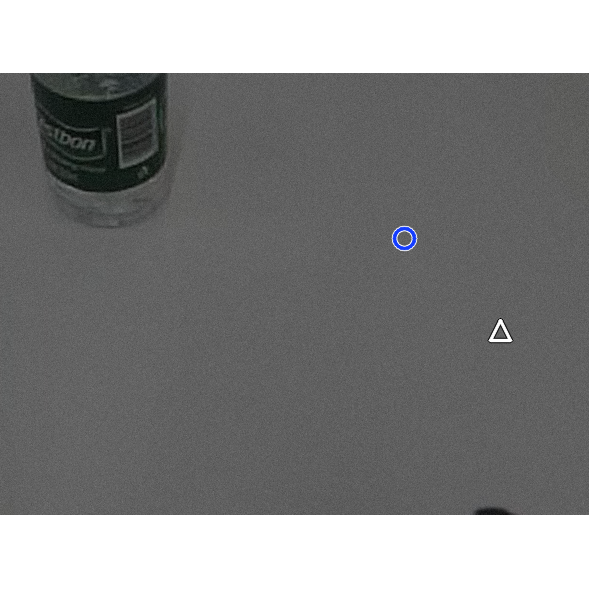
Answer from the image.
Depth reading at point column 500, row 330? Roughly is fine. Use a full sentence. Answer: From the viewpoint of this photo, point column 500, row 330 is 43 cm away.
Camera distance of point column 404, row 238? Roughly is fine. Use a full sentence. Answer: Relative to the camera, point column 404, row 238 sits at a depth of 46 cm.
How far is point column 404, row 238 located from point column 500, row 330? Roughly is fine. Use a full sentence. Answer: The Euclidean distance from point column 404, row 238 to point column 500, row 330 measures 7 cm.
